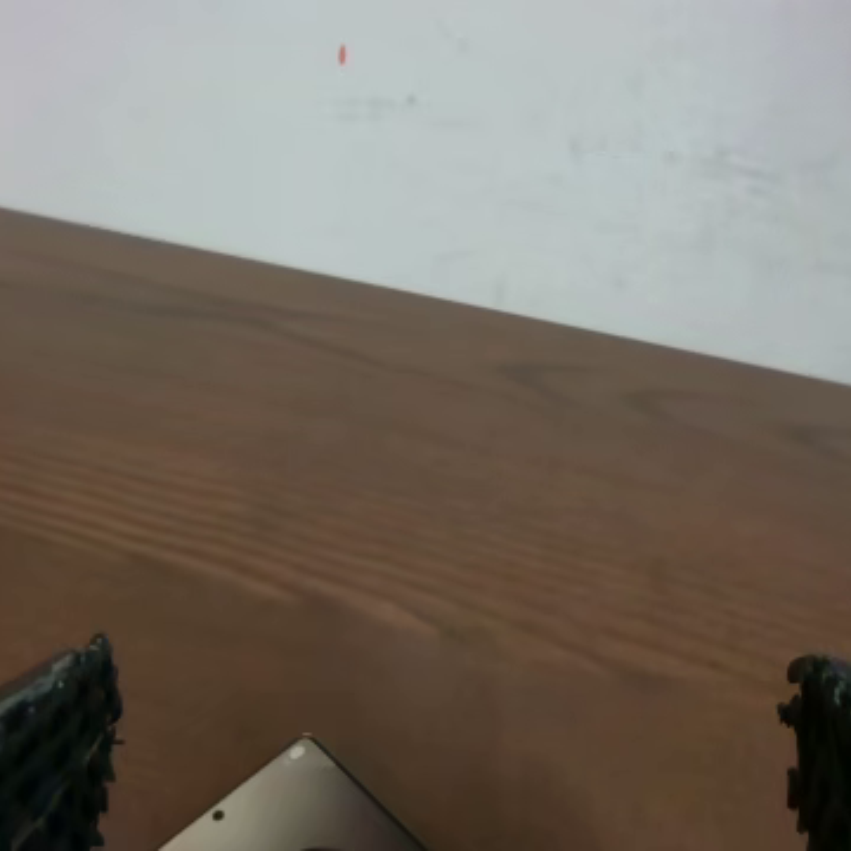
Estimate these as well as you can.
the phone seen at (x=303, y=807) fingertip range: 0.179m
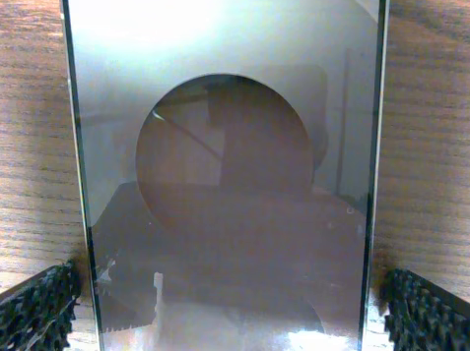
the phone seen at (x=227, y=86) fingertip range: 0.058m
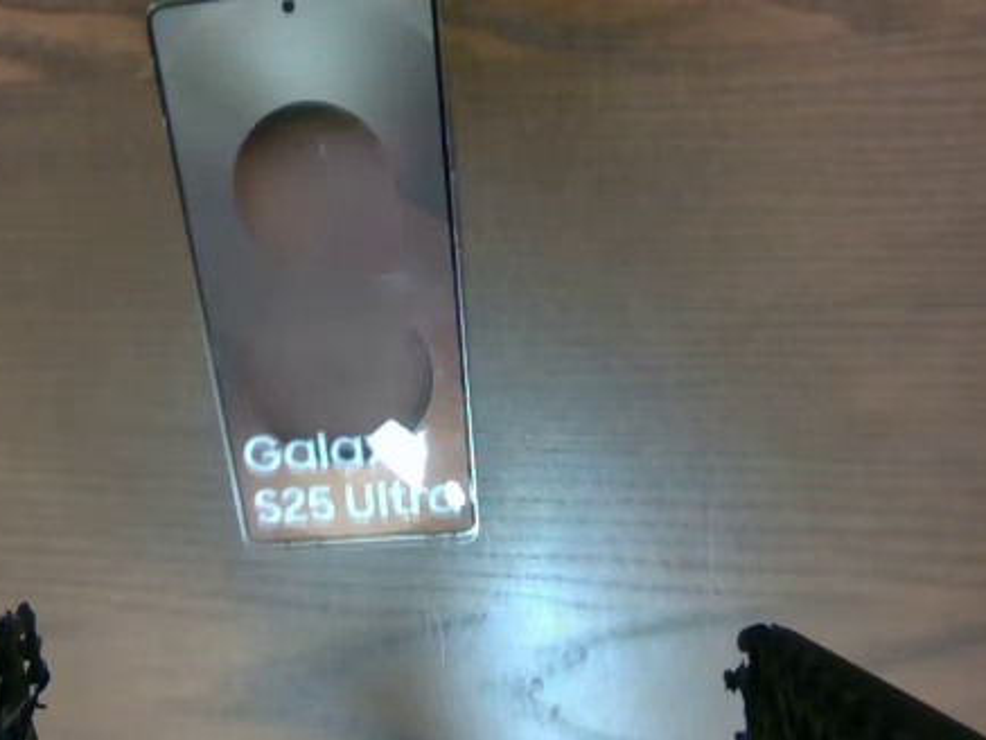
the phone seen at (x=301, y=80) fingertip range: 0.163m
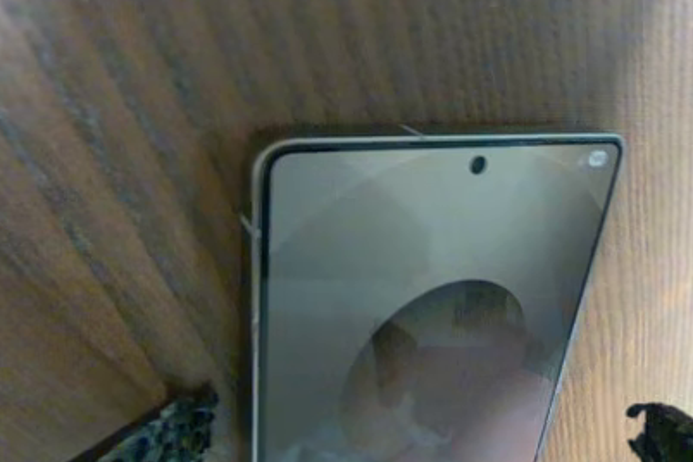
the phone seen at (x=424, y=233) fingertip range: 0.038m
